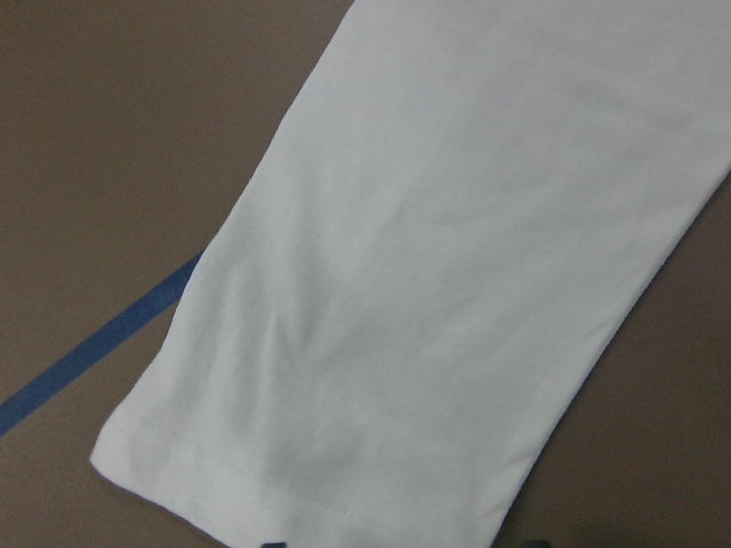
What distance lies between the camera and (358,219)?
200 millimetres

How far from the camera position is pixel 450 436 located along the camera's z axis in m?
0.17

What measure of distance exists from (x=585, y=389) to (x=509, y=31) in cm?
14.6

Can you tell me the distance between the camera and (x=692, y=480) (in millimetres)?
165

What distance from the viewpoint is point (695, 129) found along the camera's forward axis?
0.655ft

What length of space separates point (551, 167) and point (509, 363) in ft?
0.25

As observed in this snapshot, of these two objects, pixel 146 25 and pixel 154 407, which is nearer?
pixel 154 407

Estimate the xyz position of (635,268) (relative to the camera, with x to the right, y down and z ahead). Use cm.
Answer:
(9.4, -0.3, 18.6)

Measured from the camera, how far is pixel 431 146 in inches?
8.13

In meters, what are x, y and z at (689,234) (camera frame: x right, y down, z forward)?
(0.115, -0.015, 0.188)

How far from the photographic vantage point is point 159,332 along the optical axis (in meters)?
0.19

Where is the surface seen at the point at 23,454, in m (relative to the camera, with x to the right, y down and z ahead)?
(-0.119, 0.062, 0.184)

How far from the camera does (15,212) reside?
21.2cm

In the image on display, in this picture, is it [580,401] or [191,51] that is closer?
[580,401]

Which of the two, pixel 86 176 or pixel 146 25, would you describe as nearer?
pixel 86 176

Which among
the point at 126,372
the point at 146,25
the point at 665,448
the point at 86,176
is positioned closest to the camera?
the point at 665,448

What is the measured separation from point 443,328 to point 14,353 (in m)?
0.16

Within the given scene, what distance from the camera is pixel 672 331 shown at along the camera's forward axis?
0.18 metres

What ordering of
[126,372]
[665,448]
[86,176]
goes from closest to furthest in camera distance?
[665,448]
[126,372]
[86,176]

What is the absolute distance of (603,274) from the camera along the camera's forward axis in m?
0.19

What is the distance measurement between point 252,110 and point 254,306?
8.3cm

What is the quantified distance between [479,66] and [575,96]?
39 millimetres

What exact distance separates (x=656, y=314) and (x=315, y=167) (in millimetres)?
134
